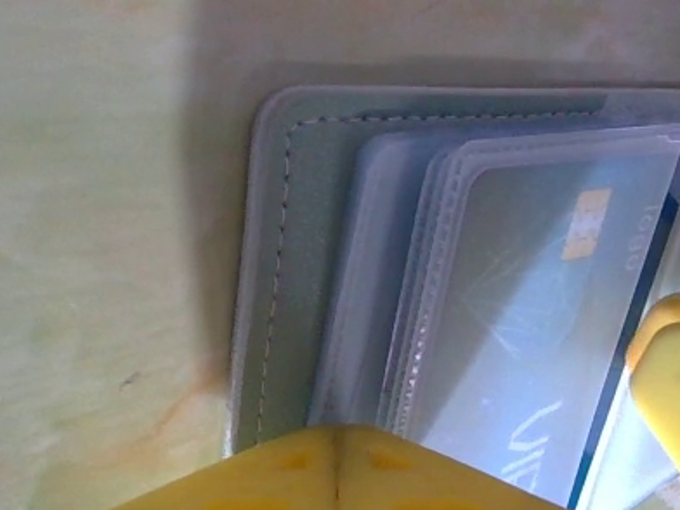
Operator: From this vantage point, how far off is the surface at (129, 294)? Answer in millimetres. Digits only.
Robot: 74
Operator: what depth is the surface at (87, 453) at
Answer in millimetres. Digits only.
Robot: 80
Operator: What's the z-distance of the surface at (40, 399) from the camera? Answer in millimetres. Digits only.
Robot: 73
